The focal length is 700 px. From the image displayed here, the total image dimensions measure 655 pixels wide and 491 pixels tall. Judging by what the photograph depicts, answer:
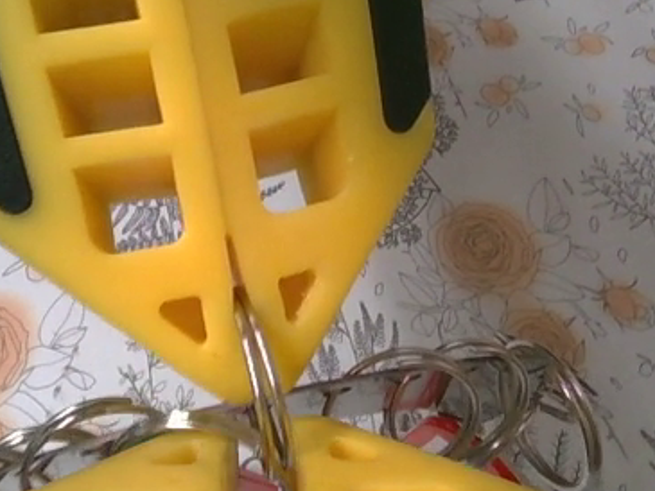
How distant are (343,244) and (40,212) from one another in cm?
3.4

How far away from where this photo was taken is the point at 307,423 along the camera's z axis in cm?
8.8

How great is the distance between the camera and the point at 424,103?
0.260 feet

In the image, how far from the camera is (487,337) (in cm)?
26.6

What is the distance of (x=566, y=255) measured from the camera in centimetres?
28.5

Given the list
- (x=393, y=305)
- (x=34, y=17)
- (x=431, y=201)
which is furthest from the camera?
(x=431, y=201)

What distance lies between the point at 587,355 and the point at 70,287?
231mm

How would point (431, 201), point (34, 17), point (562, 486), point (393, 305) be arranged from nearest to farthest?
point (34, 17)
point (562, 486)
point (393, 305)
point (431, 201)

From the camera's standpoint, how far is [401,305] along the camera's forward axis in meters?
0.268

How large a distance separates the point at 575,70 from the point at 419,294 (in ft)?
0.462

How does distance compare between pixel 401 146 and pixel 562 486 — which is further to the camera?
pixel 562 486

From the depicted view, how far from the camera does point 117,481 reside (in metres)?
0.073

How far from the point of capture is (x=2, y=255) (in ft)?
0.844

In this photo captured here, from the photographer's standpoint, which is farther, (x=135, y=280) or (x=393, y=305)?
(x=393, y=305)

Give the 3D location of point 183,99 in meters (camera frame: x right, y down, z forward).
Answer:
(-0.015, -0.015, 0.071)

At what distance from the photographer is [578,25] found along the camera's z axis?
0.344 m

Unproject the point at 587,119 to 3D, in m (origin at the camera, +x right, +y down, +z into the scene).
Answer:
(0.114, -0.056, 0.318)

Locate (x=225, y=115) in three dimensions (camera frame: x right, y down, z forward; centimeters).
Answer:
(-1.1, -1.4, 7.4)

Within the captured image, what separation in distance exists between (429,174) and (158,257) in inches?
9.06

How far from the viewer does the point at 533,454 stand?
0.244m

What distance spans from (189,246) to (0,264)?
0.689 ft

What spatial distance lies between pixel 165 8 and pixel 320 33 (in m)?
0.017

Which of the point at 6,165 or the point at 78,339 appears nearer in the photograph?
the point at 6,165
